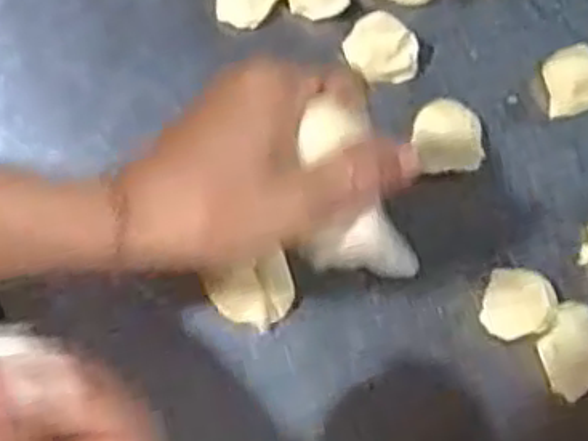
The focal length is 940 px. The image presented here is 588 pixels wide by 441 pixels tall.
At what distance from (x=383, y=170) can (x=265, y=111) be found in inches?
2.24

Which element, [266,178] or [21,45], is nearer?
[266,178]

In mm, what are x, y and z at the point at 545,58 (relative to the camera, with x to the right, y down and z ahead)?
(161, -104, 608)

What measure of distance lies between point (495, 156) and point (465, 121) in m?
0.035

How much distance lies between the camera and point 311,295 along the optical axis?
57.1cm

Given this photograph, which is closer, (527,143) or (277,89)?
(277,89)

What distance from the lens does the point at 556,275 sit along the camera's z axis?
0.587 m

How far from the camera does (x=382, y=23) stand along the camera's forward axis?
0.574 meters

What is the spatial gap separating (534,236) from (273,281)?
0.567 ft

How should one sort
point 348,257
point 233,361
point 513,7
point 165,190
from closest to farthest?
point 165,190, point 348,257, point 233,361, point 513,7

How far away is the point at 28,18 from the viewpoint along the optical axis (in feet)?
1.904

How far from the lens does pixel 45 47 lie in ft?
1.903

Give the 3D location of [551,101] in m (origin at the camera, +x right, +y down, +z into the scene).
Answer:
(0.162, -0.075, 0.600)

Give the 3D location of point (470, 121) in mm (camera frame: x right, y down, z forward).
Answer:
(108, -61, 583)

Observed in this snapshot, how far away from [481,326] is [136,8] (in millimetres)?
289

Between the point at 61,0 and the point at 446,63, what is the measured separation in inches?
9.83

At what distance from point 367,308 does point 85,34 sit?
24.6 cm

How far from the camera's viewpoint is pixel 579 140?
1.992 ft

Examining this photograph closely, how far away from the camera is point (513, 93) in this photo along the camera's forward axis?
607 millimetres

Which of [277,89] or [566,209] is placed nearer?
[277,89]

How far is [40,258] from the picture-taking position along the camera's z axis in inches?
14.08

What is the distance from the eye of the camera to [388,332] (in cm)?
56.9

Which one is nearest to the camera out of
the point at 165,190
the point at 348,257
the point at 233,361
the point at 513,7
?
the point at 165,190
